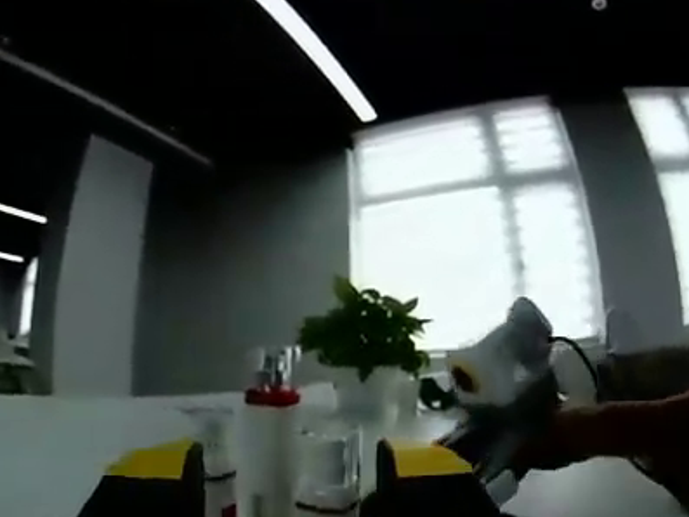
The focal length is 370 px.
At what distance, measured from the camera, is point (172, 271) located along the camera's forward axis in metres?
3.377

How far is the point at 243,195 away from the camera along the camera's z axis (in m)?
3.254

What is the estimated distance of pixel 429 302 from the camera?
7.990 ft

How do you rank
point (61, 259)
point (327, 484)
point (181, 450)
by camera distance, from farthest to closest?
point (61, 259) > point (327, 484) > point (181, 450)

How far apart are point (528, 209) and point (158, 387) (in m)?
3.528

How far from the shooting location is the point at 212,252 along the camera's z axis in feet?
10.593

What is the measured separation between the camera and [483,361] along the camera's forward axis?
24.3 centimetres

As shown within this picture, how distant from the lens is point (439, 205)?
2.554m

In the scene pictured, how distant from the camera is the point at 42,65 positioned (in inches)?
61.40

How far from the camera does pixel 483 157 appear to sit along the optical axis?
2492mm

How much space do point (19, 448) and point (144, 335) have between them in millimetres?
3469

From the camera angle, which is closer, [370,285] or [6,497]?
[6,497]

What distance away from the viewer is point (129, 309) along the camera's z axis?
102.66 inches

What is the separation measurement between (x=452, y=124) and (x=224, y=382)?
276.7cm

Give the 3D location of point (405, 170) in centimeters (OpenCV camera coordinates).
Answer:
(47.3, -66.0, 272.6)

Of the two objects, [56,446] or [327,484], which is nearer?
[327,484]

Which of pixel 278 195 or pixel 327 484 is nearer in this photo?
pixel 327 484

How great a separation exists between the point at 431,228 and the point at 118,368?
8.629 feet

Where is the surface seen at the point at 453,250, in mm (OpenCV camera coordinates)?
(752, -57, 2447)

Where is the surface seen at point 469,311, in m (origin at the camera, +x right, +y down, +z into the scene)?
(0.829, 0.335, 2.308)

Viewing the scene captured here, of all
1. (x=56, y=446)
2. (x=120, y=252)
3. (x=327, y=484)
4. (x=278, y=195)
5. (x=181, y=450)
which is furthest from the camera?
(x=278, y=195)

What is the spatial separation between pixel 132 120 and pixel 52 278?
137.1 cm

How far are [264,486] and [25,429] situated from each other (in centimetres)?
47.0
